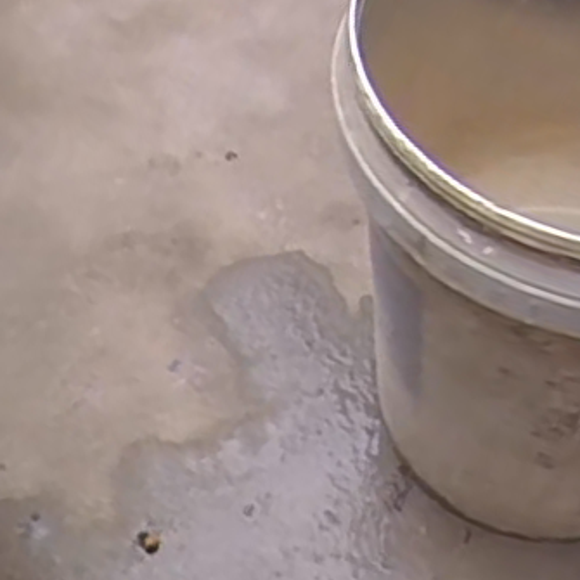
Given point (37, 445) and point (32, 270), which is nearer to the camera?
point (37, 445)

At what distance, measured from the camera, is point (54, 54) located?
1007 mm

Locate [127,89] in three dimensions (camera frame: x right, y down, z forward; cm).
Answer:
(-15.1, -18.7, 99.3)

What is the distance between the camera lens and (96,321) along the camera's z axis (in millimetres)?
863

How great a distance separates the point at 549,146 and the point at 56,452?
1.482 ft

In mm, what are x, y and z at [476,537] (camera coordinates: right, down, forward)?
(141, 187, 720)

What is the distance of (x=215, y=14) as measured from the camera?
1.056 meters

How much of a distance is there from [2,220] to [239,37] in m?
0.293

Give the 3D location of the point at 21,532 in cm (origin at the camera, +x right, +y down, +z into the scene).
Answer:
(-19.9, 18.1, 74.4)

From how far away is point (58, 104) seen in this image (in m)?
0.990

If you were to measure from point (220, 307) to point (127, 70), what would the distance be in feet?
0.925

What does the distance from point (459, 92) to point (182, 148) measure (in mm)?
338

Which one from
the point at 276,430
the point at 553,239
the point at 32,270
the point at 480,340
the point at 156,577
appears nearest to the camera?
the point at 553,239

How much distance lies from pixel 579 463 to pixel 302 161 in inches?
17.72

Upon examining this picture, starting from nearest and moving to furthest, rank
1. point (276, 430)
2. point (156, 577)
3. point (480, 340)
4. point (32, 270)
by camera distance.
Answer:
1. point (480, 340)
2. point (156, 577)
3. point (276, 430)
4. point (32, 270)

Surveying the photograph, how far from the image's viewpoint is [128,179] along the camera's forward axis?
95.3 cm

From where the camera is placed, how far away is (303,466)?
0.772m

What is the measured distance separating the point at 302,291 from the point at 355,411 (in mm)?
126

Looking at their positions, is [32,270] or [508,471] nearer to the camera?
[508,471]

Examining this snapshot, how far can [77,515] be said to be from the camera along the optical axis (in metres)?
0.748

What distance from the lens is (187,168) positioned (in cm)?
96.0

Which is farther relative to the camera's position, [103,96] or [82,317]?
[103,96]

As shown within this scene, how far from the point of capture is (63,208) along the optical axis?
94.2cm
